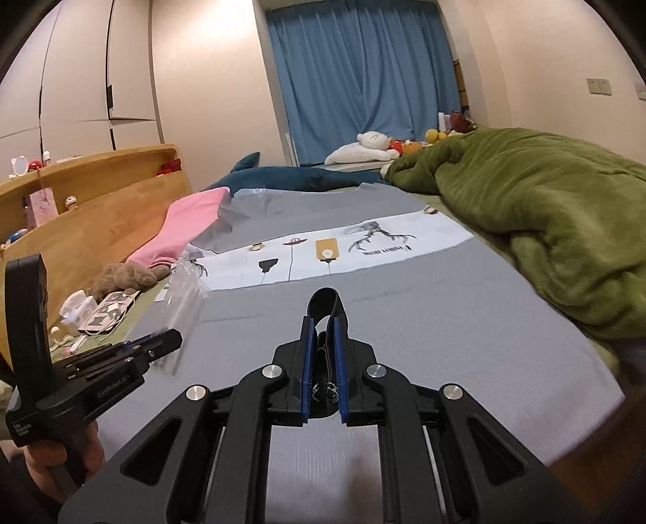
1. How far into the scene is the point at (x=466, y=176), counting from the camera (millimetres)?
675 mm
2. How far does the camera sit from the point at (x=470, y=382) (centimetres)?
23.7 cm
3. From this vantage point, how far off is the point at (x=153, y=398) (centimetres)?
28.9 cm
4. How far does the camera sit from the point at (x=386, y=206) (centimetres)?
90.8 cm
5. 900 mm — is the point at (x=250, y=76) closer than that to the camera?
No
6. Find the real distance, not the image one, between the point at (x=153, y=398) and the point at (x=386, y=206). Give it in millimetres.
920 mm
